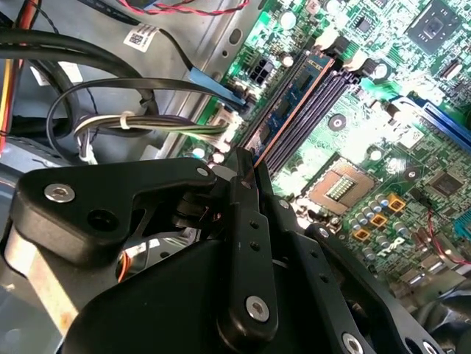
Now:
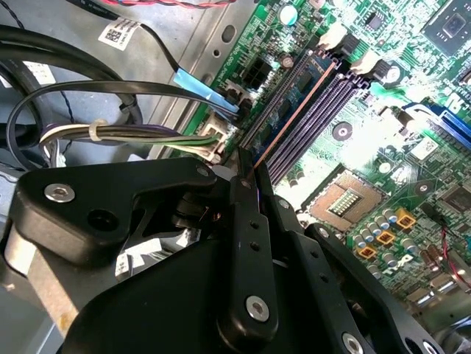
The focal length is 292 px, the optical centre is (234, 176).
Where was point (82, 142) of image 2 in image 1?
[105, 134]
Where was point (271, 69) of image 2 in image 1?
[274, 67]
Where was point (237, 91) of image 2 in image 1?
[243, 86]
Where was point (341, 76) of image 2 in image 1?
[334, 73]
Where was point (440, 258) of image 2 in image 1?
[429, 239]
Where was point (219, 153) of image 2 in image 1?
[228, 142]
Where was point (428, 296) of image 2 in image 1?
[419, 276]
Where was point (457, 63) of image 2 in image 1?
[437, 60]
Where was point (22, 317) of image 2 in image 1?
hidden
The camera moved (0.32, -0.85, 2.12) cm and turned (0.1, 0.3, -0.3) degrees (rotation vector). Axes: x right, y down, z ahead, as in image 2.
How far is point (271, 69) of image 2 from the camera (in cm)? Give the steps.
Same point in image 1: (274, 67)
Lens distortion: small
Without the rotation = (274, 67) rotated by (-0.1, -0.3, 0.3) degrees = (273, 68)
Parallax in x = 273 - 271 = 2 px, too small to triangulate
Depth ≈ 14.7 cm
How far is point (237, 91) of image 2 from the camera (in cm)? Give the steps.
Same point in image 1: (243, 86)
Lens distortion: small
Without the rotation = (243, 86) rotated by (-0.1, -0.3, 0.3) degrees = (242, 87)
Parallax in x = 242 - 237 = 5 px, too small to triangulate
Depth ≈ 15.6 cm
